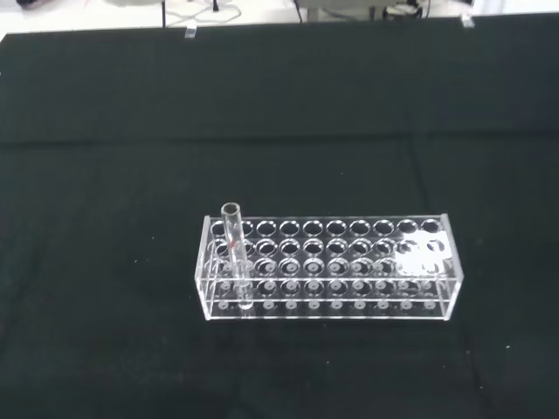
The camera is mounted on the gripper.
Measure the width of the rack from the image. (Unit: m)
0.103 meters
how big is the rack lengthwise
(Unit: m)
0.247 meters
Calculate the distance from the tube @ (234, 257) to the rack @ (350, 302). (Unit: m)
0.143 meters
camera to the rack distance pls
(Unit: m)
0.557 meters
